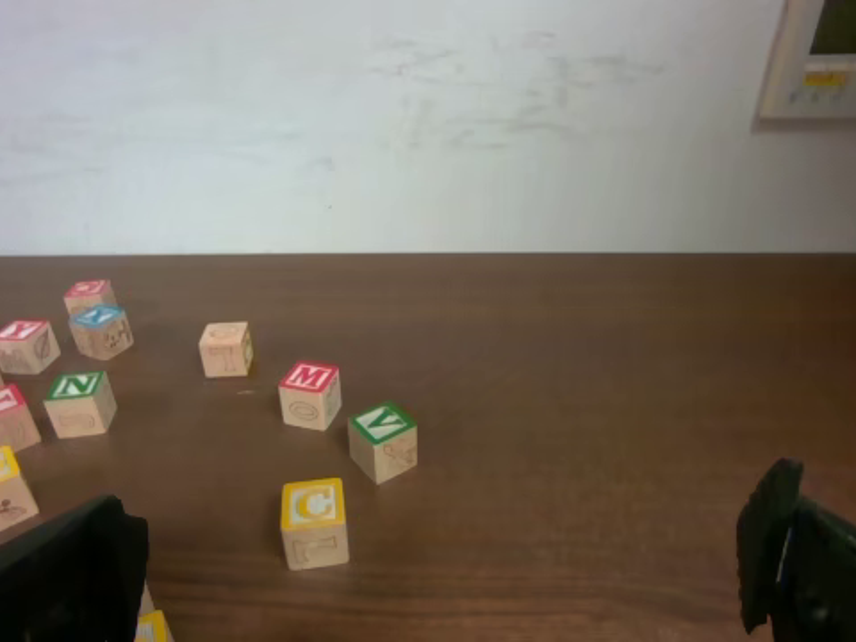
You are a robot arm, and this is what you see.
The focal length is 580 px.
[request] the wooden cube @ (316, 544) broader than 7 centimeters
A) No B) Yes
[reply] A
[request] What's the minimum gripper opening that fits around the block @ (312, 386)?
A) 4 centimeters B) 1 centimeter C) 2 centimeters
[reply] A
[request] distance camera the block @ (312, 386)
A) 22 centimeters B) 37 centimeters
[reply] B
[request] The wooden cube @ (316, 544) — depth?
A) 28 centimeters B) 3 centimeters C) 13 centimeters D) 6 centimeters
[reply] A
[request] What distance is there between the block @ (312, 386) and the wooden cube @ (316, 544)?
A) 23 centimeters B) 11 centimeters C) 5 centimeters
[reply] B
